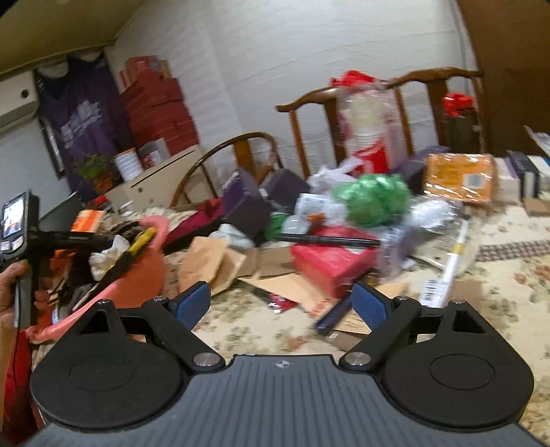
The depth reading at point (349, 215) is 309 mm.
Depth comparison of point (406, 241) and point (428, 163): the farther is point (428, 163).
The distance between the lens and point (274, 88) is 1294 mm.
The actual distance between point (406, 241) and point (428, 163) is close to 170 mm.
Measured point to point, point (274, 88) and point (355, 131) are 1054 mm apart.
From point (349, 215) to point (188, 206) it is 698 mm.
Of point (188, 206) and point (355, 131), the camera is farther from point (188, 206).
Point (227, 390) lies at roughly 45 mm from the camera.
